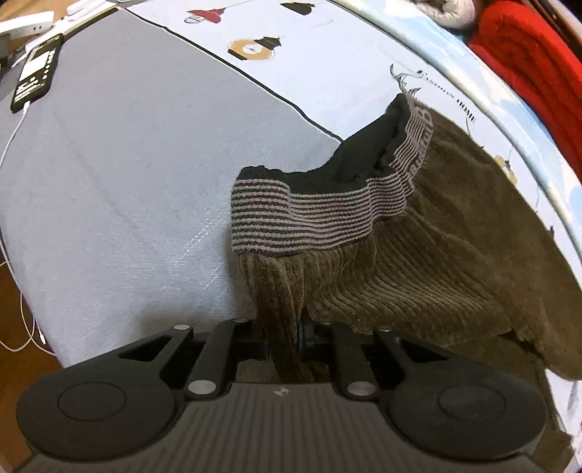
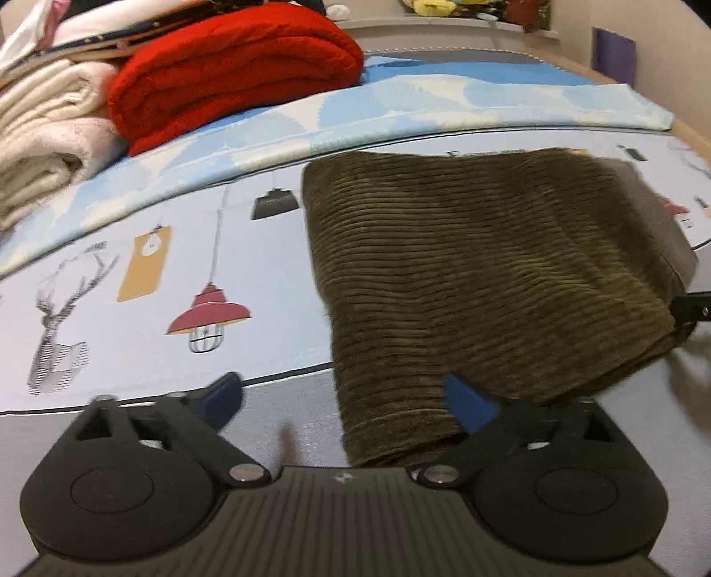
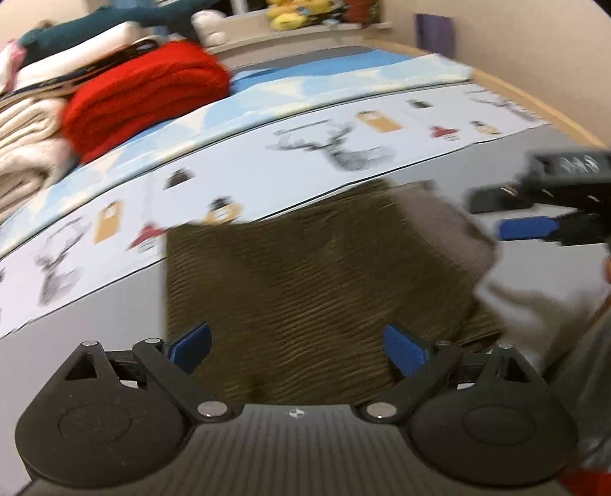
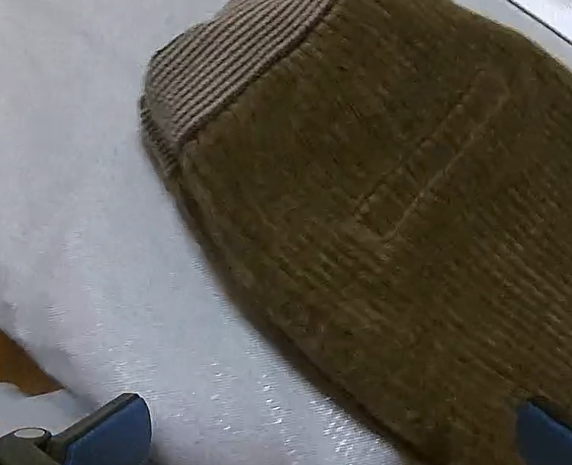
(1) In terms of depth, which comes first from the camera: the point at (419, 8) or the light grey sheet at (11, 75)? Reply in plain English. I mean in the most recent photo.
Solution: It looks like the point at (419, 8) is nearer.
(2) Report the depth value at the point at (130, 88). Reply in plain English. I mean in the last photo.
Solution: It's roughly 11.9 inches from the lens.
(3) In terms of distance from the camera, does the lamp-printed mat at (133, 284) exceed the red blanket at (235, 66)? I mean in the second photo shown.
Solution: no
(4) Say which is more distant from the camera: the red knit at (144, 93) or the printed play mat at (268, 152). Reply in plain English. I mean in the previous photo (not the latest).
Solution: The red knit, by depth.
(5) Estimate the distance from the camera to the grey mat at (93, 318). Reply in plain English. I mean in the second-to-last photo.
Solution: Approximately 13.0 inches.
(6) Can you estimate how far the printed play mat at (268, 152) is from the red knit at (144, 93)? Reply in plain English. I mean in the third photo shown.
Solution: Looks like 19.9 inches.
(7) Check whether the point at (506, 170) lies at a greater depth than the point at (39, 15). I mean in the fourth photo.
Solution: no
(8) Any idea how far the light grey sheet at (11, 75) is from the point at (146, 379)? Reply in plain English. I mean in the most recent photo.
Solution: Best guess: 7.8 inches.
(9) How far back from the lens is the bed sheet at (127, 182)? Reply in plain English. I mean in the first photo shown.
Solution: 8.8 inches.
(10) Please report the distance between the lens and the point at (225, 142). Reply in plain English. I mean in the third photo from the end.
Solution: 20.8 inches from the camera.
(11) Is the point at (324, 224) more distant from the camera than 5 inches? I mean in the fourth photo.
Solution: yes
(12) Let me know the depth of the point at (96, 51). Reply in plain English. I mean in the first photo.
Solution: The depth is 10.2 inches.
